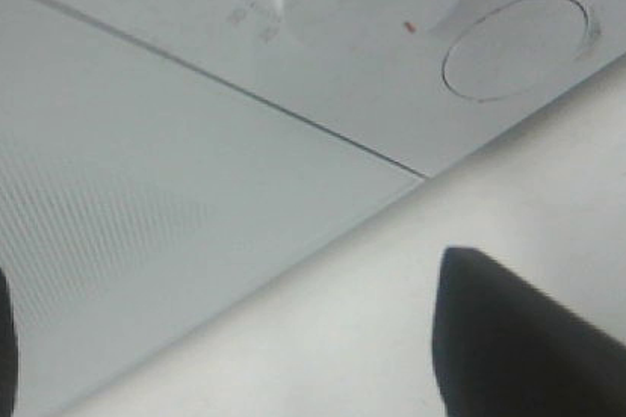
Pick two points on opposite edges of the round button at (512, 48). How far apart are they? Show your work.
Real size ≈ 3.4 cm
Opposite edges: (444, 65), (589, 30)
Size in pixels = √((589 − 444)² + (65 − 30)²) = 149 px
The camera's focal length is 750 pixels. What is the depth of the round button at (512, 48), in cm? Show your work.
Distance from the camera = focal length × real size ÷ size in pixels = 750 × 3.4 ÷ 149 = 17.1 cm
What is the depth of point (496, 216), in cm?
22.2
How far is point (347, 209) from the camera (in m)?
0.222
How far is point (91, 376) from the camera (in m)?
0.283
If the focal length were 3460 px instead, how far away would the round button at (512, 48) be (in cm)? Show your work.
Distance from the camera = focal length × real size ÷ size in pixels = 3460 × 3.4 ÷ 149 = 79.0 cm
